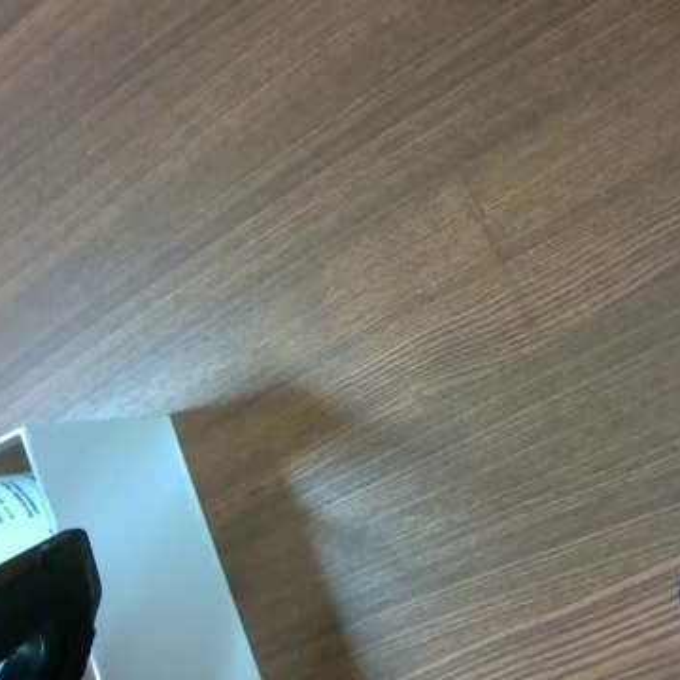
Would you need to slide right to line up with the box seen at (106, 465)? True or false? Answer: false
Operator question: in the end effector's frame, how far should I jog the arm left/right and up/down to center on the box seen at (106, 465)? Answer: left by 0.155 m, down by 0.119 m
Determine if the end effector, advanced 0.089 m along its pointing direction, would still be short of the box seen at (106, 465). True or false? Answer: true
